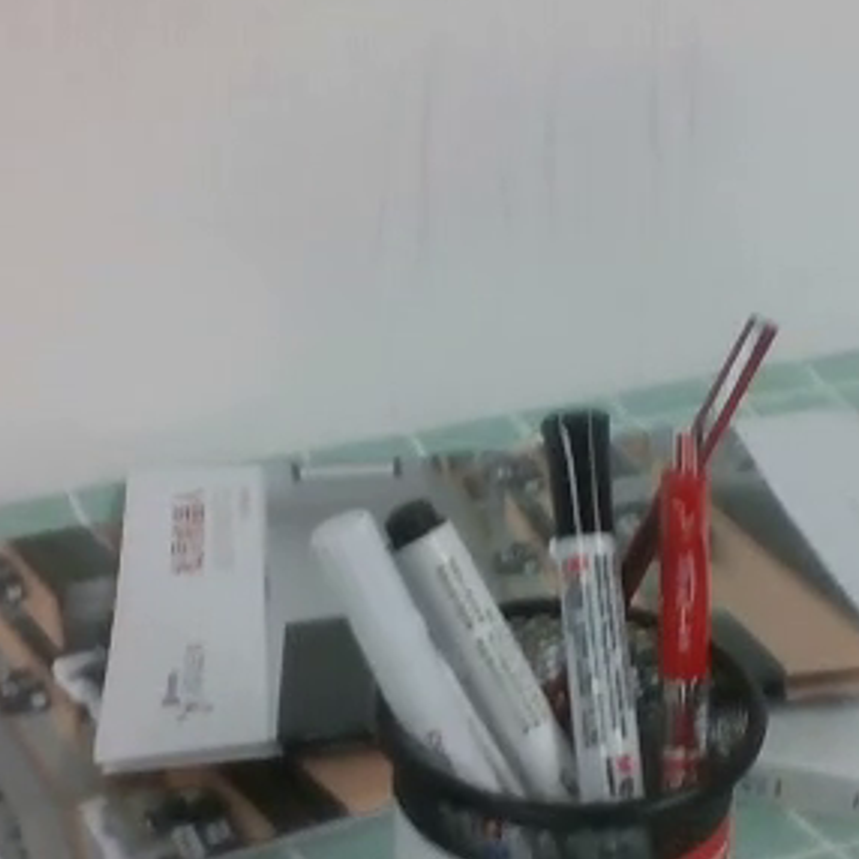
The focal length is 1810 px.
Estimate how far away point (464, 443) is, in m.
0.74
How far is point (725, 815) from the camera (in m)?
0.42
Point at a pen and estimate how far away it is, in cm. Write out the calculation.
Pixel: (575, 437)
Edges: (572, 412), (610, 797)
Size in pixels = sqrt((610 - 572)**2 + (797 - 412)**2) = 387 px
True size ~ 8.9 cm
Depth = focal length * true size / size in pixels = 1810 * 8.9 / 387 = 41.6 cm
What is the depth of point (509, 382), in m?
0.76
